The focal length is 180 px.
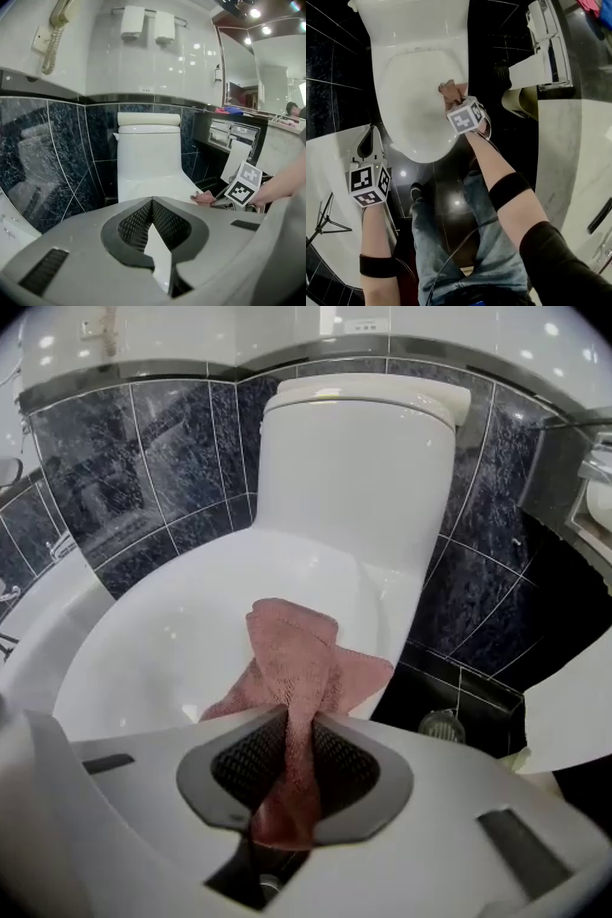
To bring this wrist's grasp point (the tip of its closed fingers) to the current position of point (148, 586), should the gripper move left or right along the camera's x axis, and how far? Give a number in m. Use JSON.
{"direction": "left", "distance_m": 0.218}

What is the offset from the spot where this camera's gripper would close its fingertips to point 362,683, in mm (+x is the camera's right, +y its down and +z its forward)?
(48, -7, 11)

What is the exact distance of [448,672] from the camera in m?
0.575

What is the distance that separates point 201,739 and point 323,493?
0.356m

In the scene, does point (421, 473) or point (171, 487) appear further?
point (171, 487)

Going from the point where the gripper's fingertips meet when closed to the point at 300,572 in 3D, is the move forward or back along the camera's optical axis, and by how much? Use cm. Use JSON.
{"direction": "forward", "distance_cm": 16.3}

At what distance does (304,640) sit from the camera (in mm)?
123

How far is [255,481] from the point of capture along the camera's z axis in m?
0.561

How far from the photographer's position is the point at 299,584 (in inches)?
9.85

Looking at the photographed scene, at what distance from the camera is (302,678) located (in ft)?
0.355

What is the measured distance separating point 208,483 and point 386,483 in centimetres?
52.5

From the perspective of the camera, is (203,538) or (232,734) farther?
(203,538)

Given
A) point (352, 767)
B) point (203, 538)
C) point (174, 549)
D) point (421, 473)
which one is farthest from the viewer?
point (203, 538)

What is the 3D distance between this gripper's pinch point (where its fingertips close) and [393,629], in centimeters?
17.2

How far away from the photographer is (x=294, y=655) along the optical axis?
11.7 centimetres

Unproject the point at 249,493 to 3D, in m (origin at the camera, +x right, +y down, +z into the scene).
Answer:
(-0.215, -0.457, 0.603)

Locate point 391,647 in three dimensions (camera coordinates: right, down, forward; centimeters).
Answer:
(10.3, 4.2, 20.5)

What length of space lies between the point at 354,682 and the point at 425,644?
0.668 metres

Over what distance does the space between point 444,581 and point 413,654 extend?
313 mm

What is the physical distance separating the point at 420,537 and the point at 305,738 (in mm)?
335

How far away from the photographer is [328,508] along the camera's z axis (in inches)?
11.76

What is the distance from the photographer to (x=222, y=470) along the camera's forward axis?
0.473m

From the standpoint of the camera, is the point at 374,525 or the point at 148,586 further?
the point at 374,525

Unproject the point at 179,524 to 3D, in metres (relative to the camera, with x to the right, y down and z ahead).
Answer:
(-0.374, -0.264, 0.442)

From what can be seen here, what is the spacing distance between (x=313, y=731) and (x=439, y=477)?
0.368m

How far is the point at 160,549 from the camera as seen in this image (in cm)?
42.2

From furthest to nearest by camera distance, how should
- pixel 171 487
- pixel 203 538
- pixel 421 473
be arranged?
pixel 203 538 → pixel 171 487 → pixel 421 473
